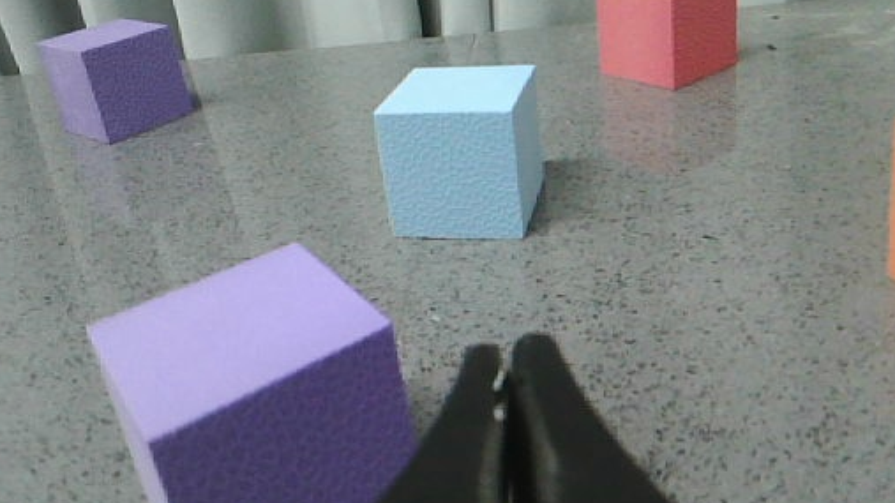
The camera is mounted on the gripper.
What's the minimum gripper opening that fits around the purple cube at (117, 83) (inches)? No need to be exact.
3
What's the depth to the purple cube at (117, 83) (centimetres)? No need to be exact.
54
